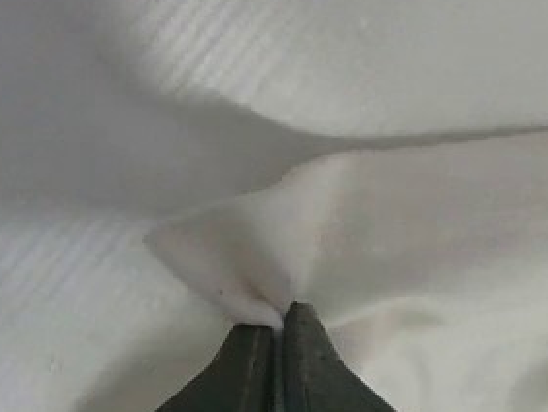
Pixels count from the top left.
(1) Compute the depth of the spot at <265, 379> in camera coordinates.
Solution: Around 10.2 centimetres.
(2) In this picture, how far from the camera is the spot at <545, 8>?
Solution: Around 15.7 centimetres.
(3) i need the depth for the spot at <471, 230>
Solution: Around 17.1 centimetres.
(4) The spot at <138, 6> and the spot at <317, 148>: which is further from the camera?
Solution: The spot at <317, 148>.
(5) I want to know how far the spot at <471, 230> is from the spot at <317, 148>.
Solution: Around 4.2 centimetres.
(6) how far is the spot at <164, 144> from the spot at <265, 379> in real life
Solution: Around 5.9 centimetres.
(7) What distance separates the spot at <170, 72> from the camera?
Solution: Around 13.8 centimetres.
